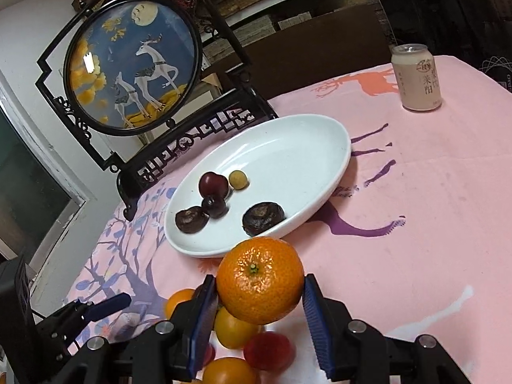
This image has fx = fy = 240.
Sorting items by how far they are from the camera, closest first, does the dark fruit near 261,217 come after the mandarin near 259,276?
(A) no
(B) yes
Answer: (B) yes
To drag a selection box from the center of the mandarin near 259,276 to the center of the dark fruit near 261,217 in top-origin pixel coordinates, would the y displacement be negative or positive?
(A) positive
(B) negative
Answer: (B) negative
